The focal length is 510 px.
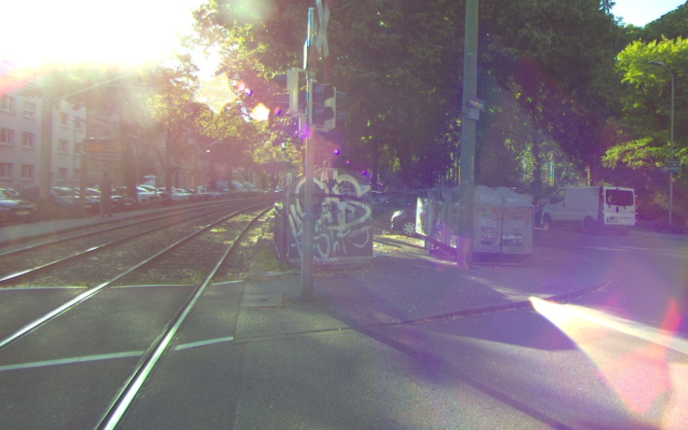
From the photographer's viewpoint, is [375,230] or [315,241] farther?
[375,230]

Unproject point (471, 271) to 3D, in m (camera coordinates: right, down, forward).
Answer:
(2.22, 0.94, 8.70)

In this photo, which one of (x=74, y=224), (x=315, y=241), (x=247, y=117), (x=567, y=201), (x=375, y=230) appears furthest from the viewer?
(x=247, y=117)

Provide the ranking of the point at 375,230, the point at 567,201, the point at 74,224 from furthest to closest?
the point at 567,201 > the point at 74,224 > the point at 375,230

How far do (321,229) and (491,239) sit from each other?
3503 mm

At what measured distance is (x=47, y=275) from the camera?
8409mm

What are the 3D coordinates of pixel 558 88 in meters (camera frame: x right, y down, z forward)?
(8.01, -4.54, 18.19)

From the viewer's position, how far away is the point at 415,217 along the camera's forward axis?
14.4 m

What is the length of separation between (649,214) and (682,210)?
1687mm

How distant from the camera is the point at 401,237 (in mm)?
14177

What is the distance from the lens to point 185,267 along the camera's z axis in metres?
10.6

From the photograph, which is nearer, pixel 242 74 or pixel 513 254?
pixel 513 254

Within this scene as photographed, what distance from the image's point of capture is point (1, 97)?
46.0 metres

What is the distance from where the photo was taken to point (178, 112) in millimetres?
42479

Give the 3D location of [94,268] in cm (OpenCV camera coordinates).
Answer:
(-457, 93, 998)

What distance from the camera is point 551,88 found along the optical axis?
18.4 m

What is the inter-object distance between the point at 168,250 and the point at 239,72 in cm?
1551

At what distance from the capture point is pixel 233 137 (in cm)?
7296

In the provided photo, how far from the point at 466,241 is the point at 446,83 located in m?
7.37

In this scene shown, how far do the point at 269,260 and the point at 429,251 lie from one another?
3.92m

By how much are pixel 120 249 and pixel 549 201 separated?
59.5 ft

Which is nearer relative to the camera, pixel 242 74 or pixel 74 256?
pixel 74 256

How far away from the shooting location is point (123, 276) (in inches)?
333
